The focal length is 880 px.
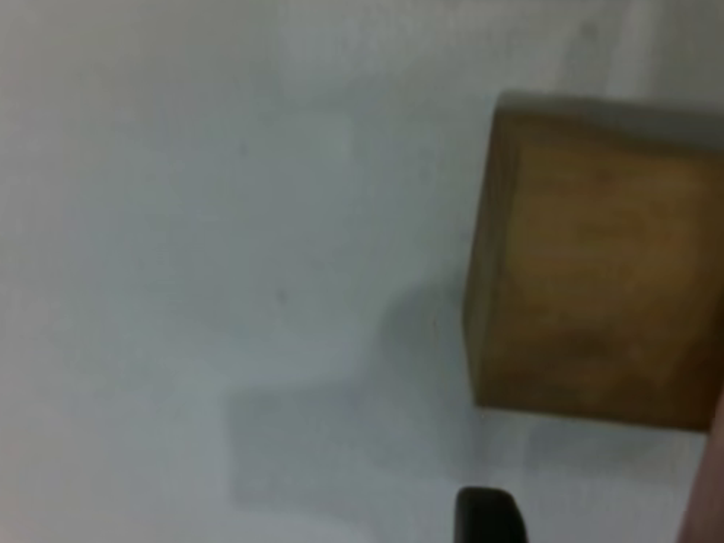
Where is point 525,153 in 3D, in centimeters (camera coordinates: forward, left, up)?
(11.3, -2.0, 1.5)

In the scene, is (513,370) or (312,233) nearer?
(513,370)

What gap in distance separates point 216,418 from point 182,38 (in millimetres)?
64

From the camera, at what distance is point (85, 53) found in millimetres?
137

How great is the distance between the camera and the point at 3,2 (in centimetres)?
13.6

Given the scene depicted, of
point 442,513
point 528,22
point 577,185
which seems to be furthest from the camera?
point 442,513

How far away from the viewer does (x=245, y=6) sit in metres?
0.134

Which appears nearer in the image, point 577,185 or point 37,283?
point 577,185

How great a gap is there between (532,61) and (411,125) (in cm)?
2.0

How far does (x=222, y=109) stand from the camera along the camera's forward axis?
13.9cm

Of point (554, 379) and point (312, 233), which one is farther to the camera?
point (312, 233)

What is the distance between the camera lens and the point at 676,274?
0.377 ft

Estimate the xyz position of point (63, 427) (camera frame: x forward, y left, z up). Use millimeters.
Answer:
(156, 53, -28)

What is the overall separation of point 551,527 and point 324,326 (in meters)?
0.055

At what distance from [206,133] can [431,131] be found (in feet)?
0.116

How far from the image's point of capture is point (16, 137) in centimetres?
14.2

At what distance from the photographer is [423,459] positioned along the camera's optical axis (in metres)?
0.155

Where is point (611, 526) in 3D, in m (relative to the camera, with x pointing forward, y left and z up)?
(0.158, -0.044, -0.045)

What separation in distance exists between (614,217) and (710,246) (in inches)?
0.49

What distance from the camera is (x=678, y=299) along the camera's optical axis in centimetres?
11.6

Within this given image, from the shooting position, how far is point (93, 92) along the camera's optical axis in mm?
139

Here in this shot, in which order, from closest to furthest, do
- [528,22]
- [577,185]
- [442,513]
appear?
[577,185]
[528,22]
[442,513]
